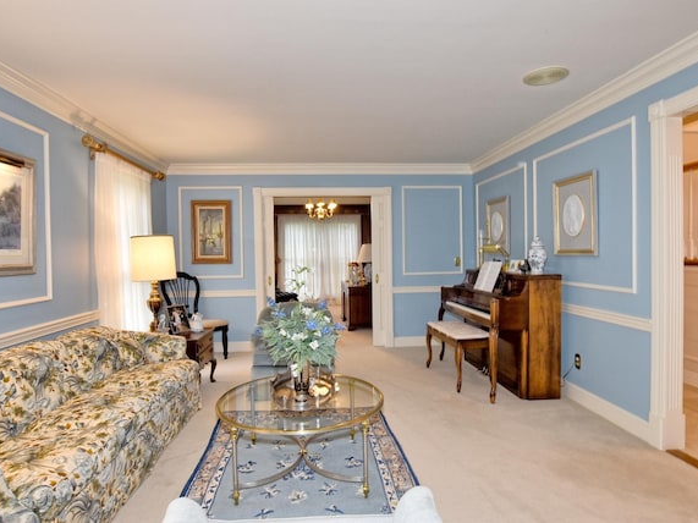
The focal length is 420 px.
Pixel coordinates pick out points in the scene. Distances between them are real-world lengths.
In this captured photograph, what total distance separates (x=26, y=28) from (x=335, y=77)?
1.69 meters

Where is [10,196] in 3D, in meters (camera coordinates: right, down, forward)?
(-2.11, -0.41, 2.61)

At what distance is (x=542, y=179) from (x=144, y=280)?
12.4ft

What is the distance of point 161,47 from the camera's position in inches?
92.3

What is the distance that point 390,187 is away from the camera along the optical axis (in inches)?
224

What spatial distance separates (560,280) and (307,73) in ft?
8.72

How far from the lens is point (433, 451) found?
108 inches

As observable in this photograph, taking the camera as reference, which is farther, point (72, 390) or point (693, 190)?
point (693, 190)

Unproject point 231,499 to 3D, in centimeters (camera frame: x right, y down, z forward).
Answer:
(-62, 126, 223)

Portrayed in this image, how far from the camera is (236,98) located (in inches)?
124

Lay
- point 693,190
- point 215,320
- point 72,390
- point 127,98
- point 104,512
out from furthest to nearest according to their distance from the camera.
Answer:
point 215,320 → point 693,190 → point 127,98 → point 72,390 → point 104,512

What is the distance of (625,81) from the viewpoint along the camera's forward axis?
2885mm

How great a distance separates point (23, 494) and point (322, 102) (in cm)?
286

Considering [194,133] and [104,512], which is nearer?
[104,512]

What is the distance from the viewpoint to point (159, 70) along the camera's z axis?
2.64m

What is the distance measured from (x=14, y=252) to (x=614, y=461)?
12.9ft

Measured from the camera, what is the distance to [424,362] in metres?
4.94

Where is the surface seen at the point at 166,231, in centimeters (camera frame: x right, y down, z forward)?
(-235, -39, 544)

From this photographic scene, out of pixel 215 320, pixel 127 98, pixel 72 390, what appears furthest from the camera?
pixel 215 320

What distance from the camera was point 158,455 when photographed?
8.62 feet

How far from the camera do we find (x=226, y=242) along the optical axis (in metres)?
5.50

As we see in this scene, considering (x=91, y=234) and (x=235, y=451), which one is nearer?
(x=235, y=451)

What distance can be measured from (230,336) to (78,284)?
2438 mm
